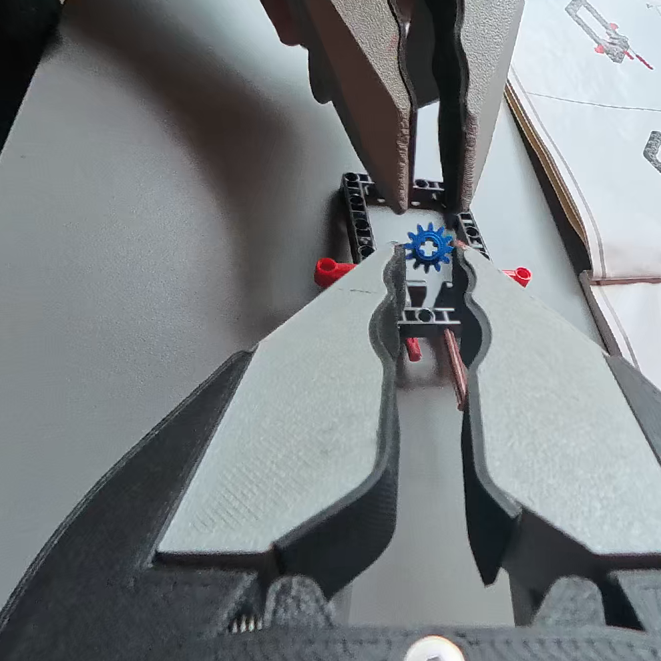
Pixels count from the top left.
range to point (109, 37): 259 mm.
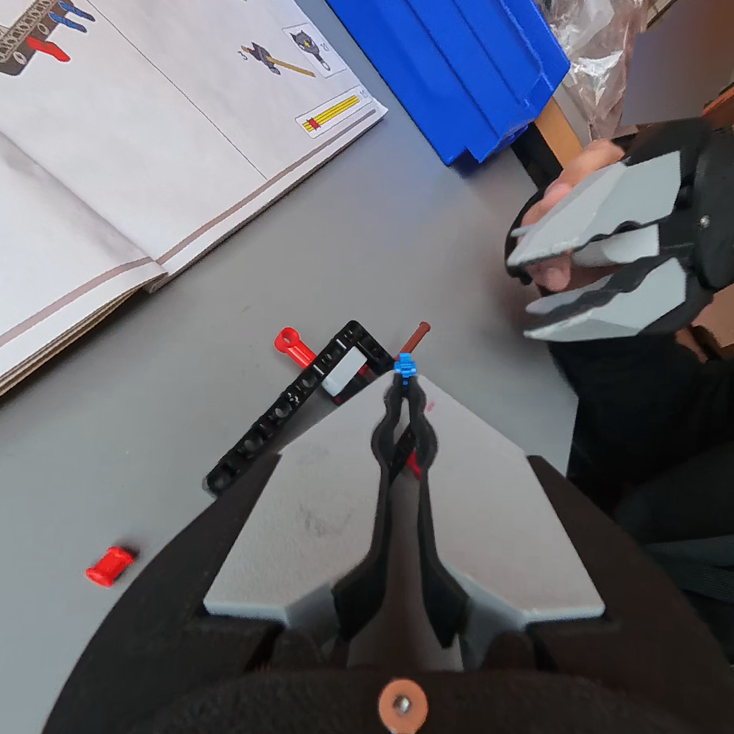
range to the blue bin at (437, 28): 344 mm.
